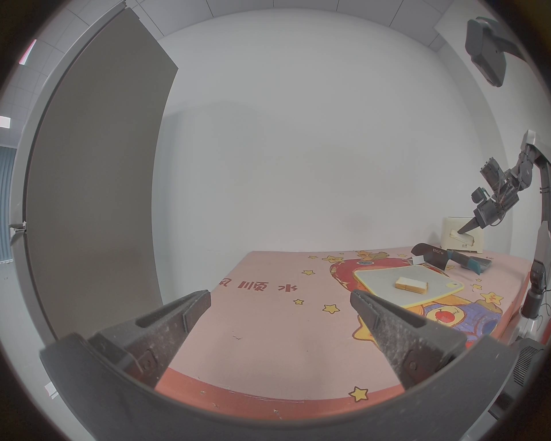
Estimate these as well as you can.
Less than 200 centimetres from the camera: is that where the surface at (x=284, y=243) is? Yes
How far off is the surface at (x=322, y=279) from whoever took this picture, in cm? It's roughly 37.8 centimetres from the lens.
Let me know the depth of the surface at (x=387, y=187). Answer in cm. 64.1 centimetres from the camera.
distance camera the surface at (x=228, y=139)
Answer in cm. I'd estimate 66.9 centimetres.
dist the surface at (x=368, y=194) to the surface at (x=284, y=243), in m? 0.461 metres
